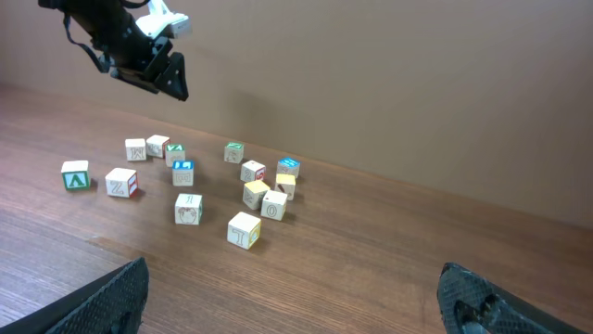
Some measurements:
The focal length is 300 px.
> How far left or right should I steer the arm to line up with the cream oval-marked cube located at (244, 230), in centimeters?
6.0 centimeters to the left
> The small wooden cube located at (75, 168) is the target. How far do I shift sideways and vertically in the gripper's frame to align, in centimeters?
30.9 centimeters to the left, then 10.6 centimeters down
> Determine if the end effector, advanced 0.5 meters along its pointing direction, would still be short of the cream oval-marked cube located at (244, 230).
no
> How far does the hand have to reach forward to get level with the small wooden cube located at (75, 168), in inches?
around 12.0 inches
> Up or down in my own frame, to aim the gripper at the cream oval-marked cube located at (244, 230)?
down
